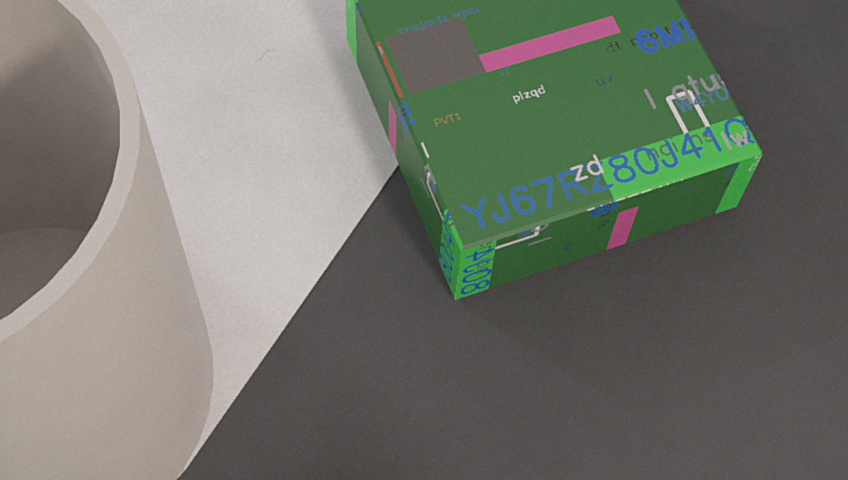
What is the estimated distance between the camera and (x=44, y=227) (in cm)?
31.2

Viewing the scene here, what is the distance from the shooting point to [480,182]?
295 millimetres

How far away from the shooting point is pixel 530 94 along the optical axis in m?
0.306

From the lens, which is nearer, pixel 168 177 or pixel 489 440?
pixel 489 440

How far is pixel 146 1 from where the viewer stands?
0.347 m

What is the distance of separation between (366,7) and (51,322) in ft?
0.459

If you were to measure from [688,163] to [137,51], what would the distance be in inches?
5.55

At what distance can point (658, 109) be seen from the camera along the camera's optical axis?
305 millimetres

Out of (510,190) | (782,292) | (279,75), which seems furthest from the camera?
(279,75)

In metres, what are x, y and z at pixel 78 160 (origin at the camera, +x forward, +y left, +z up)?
(0.279, 0.072, 0.016)

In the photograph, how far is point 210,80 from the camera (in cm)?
33.7

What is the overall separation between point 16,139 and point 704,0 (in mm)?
180

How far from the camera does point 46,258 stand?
30.9 centimetres

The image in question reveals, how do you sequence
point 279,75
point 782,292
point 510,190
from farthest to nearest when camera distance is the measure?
point 279,75, point 782,292, point 510,190

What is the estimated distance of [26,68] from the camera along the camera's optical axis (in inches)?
9.88

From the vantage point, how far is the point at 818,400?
0.996 feet

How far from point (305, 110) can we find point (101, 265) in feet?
0.448

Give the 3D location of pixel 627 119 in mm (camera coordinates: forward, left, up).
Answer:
(304, -46, 27)

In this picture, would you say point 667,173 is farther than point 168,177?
No

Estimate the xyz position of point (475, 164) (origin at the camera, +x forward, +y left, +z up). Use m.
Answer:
(0.297, -0.011, 0.017)

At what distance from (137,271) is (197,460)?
0.282 ft

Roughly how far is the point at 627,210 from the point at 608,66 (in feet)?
0.113
